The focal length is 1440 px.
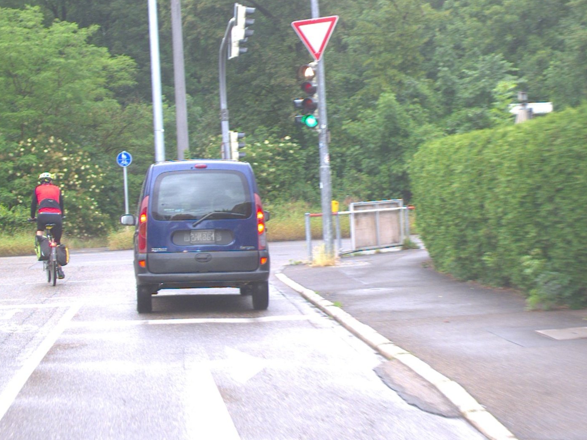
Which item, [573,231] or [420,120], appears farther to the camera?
[420,120]

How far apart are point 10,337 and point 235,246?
119 inches

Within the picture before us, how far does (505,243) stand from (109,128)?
3555 cm

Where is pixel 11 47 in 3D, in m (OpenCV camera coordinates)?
(-8.81, -5.35, 44.95)

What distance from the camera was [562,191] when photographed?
1429 centimetres

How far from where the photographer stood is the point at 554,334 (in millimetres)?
13331

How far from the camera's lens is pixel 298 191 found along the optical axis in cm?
4987

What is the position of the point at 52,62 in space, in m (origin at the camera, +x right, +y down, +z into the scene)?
(-7.78, -5.08, 46.60)

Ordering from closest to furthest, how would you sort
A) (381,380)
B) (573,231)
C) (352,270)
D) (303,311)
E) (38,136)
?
(381,380) → (573,231) → (303,311) → (352,270) → (38,136)

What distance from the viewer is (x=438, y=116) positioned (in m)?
48.5

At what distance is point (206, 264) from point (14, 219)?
84.7 feet

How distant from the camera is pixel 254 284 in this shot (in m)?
16.9

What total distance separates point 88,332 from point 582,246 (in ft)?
17.1

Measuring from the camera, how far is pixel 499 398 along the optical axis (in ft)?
32.1

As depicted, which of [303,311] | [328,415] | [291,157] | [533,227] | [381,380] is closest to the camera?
[328,415]

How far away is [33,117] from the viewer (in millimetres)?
46210

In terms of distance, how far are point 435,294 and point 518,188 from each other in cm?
259

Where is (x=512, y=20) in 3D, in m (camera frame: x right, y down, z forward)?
(8.34, -7.55, 54.97)

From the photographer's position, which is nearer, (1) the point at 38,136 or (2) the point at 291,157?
(1) the point at 38,136

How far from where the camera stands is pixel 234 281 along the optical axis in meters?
16.8

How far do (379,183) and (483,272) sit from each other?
28797 mm

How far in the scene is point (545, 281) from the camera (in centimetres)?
1556

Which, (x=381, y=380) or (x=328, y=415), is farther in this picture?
(x=381, y=380)
